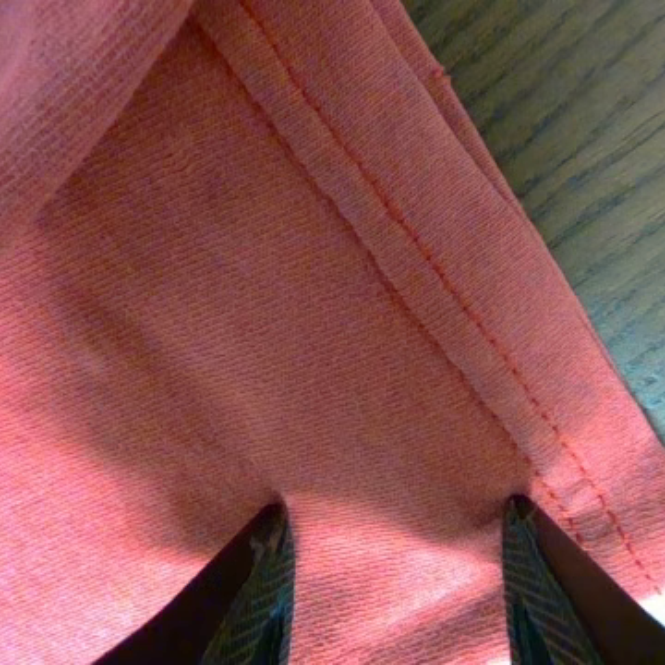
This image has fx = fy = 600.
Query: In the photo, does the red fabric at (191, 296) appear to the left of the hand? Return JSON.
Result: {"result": true}
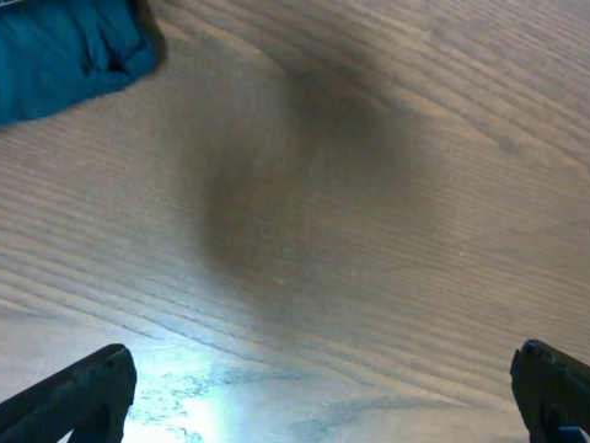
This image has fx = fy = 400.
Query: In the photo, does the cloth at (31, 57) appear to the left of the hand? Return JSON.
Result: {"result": true}
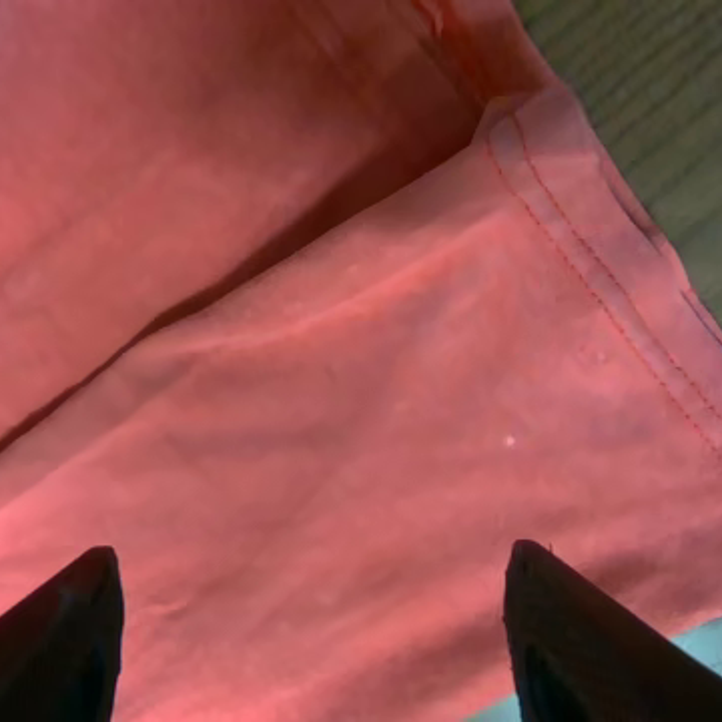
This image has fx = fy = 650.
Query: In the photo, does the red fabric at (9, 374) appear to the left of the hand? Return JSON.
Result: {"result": true}
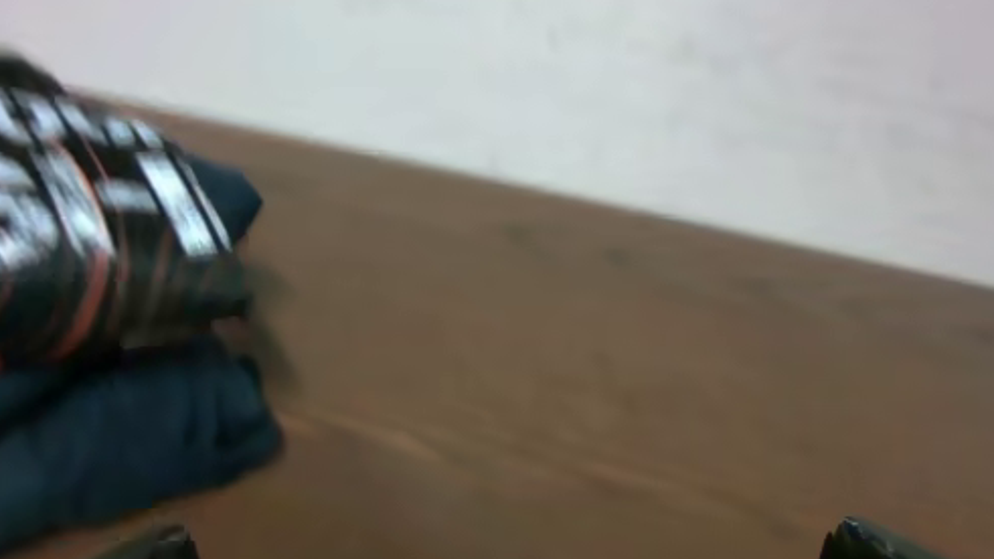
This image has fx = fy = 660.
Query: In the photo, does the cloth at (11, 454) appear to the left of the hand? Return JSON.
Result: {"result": true}
